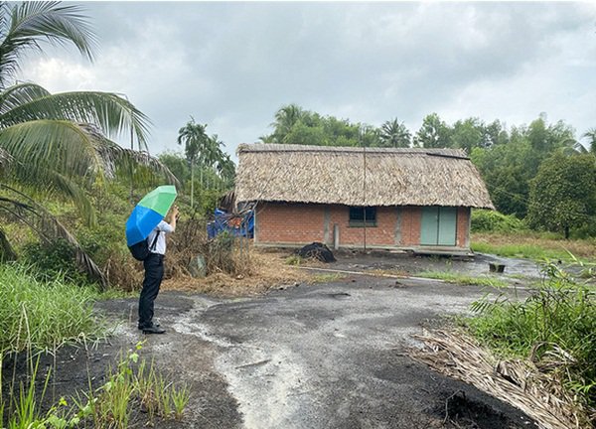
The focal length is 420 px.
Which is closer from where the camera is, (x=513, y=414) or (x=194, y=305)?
(x=513, y=414)

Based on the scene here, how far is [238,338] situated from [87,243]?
4.61 m

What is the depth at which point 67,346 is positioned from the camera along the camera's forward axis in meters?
4.04

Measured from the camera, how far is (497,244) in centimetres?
2200

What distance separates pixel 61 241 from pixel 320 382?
549 centimetres

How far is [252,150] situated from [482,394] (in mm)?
16046

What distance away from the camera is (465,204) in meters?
16.6

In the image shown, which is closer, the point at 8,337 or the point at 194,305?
the point at 8,337

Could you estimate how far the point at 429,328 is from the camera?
567 cm

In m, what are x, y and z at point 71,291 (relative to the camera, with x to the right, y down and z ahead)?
(-2.75, 0.93, 5.07)

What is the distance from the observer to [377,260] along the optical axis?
14.9 metres

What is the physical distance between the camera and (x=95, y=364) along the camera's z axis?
12.3 ft

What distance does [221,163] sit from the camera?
1492 inches

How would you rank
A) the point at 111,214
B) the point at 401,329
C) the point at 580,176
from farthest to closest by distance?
the point at 580,176 → the point at 111,214 → the point at 401,329

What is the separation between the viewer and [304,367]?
13.5 ft

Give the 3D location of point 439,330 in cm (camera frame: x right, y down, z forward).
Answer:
(185, 152, 548)

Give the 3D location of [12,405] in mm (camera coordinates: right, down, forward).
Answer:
(-2079, 1392, 3043)

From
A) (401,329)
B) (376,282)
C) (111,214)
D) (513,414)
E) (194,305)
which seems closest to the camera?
(513,414)

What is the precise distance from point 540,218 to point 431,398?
24.6m

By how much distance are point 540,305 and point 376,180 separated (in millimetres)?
13112

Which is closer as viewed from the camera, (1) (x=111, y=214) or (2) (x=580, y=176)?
(1) (x=111, y=214)

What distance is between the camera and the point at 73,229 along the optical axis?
32.4 ft

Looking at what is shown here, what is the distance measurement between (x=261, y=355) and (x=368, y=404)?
4.62ft
